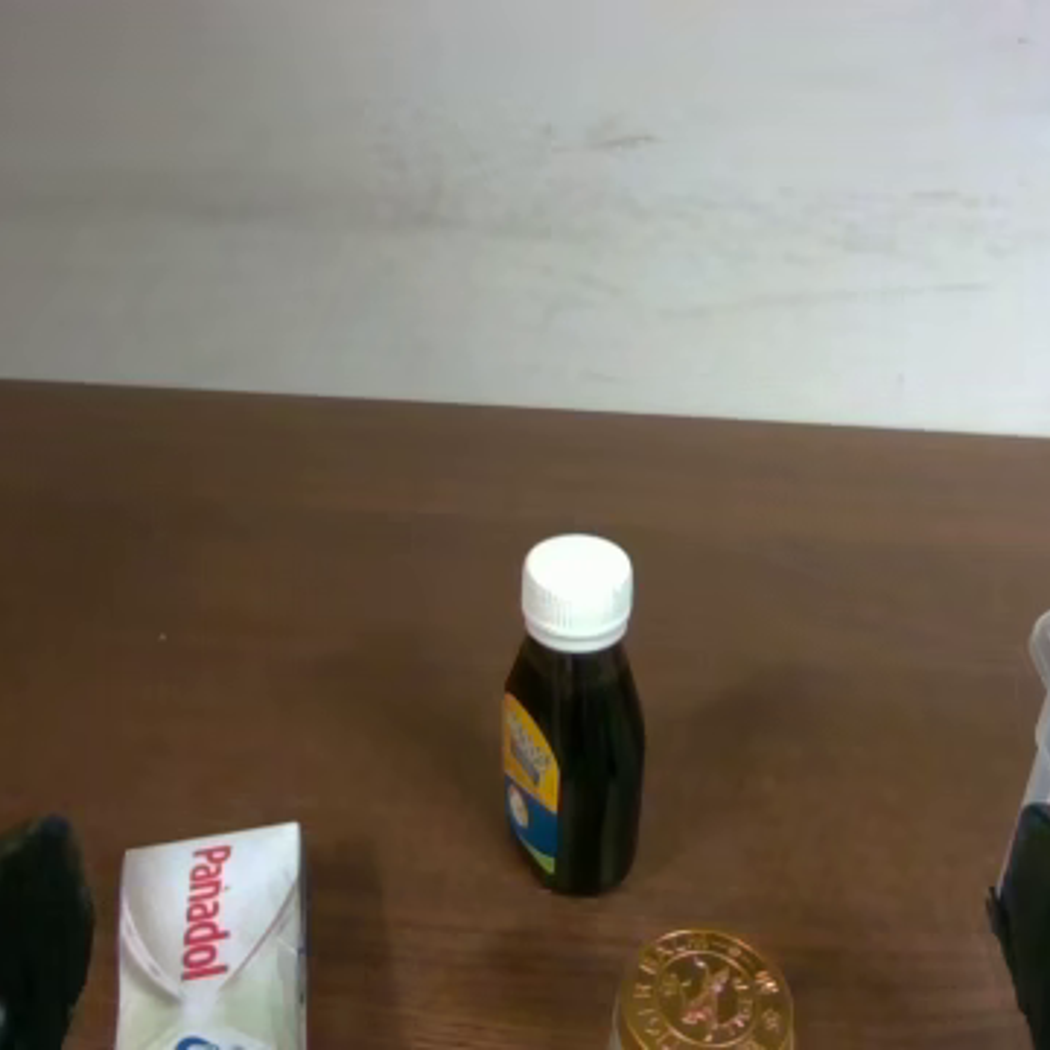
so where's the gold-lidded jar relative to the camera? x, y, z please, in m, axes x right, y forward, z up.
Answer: (0.034, 0.211, -0.105)
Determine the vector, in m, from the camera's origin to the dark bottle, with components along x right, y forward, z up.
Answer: (0.005, 0.262, -0.050)
